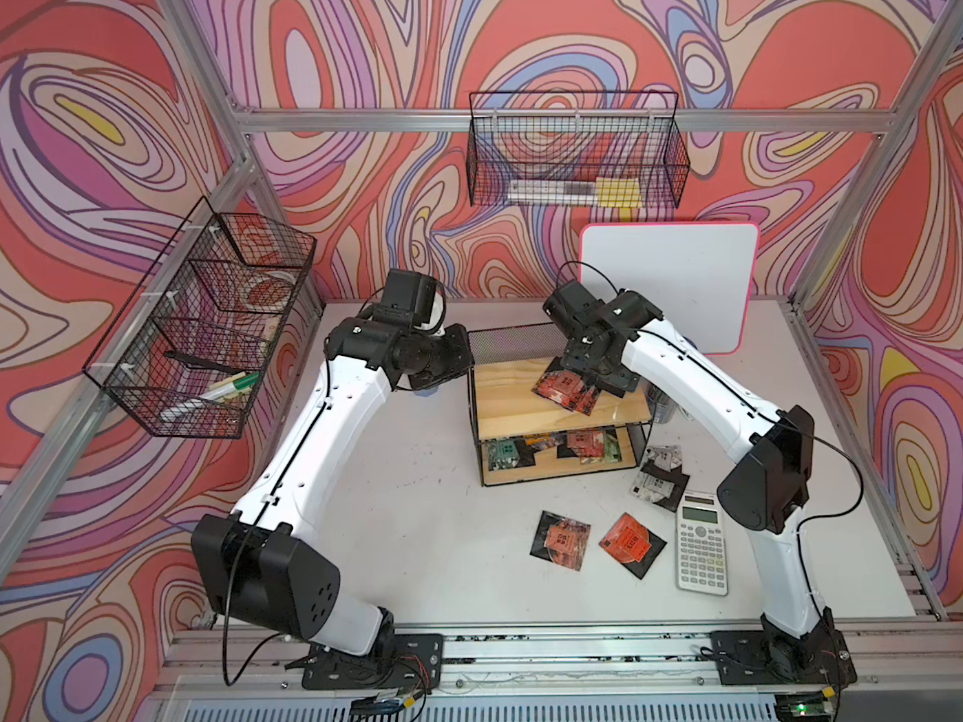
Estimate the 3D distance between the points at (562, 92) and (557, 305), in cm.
45.2
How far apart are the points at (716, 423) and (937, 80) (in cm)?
77.0
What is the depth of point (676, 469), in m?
0.93
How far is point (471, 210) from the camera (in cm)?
108.4
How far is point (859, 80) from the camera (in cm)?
88.9
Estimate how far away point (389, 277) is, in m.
0.60
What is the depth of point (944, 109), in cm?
82.6
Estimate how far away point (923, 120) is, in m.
0.87
